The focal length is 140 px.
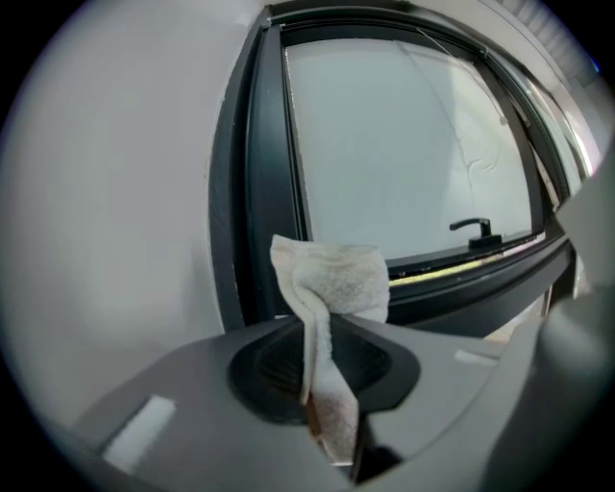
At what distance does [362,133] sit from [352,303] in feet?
0.962

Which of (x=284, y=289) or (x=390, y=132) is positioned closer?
(x=284, y=289)

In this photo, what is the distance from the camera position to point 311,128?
9.58 inches

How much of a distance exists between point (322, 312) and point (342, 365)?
42 millimetres

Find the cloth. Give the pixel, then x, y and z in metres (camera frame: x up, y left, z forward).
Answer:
(336,283), at (-0.031, -0.019, 0.105)

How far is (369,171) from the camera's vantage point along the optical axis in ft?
0.766

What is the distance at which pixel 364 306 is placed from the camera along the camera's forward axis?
0.348 ft

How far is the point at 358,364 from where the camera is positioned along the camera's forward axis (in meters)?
0.067

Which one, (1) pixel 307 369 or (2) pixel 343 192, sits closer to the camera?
(1) pixel 307 369

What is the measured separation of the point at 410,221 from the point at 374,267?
0.181 meters

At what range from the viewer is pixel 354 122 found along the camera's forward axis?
230mm

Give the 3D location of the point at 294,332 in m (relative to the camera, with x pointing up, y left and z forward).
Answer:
(-0.057, 0.011, 0.082)

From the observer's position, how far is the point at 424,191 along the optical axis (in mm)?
220

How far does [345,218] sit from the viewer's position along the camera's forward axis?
0.244 m

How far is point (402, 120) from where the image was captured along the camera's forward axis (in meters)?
0.215

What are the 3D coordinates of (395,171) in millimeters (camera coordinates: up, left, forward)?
(129, -152, 226)

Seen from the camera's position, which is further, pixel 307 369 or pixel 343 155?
pixel 343 155

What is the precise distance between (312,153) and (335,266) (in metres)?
0.233
